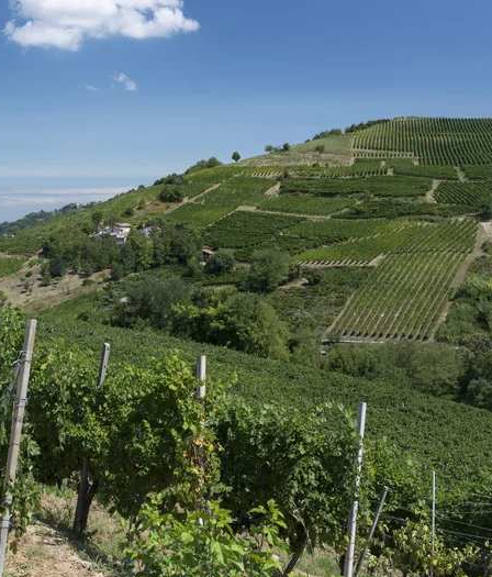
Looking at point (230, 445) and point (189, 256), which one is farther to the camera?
point (189, 256)

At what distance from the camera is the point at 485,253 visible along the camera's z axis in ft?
208

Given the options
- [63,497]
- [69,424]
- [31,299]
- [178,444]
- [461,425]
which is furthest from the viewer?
[31,299]

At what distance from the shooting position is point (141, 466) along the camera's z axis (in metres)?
6.78

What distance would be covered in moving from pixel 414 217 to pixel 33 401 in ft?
261

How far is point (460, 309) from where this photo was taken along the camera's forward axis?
161 feet

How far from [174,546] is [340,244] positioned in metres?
70.8

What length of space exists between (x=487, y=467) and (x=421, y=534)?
9.01 meters

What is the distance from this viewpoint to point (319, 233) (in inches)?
3022

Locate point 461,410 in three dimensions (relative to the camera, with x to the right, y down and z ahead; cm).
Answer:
(1032, 583, 2420)

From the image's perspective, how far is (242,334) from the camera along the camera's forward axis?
113 ft

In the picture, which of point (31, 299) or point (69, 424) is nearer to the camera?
point (69, 424)

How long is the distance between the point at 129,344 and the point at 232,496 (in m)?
19.2

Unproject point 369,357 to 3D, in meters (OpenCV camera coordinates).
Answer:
(8.34, 4.67, 33.95)

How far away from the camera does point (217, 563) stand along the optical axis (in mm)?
3278

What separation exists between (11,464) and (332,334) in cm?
4420

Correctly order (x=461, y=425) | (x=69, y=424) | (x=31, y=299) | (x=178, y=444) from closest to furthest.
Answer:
(x=178, y=444)
(x=69, y=424)
(x=461, y=425)
(x=31, y=299)

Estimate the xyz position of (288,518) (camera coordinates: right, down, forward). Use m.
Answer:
(0.58, 3.15, 6.92)

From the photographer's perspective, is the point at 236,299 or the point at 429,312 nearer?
the point at 236,299

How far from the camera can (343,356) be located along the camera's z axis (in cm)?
3454

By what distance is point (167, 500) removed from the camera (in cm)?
609

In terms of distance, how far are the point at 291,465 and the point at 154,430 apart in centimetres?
191

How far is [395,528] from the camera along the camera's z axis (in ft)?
31.2
